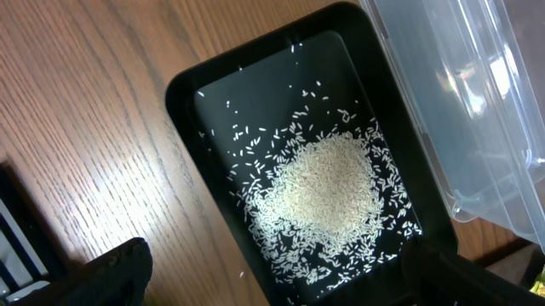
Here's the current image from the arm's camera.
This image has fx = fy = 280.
- Tell me how far the end effector's fingertips are from the black tray at x=335, y=32. (in millimeters)
- 233mm
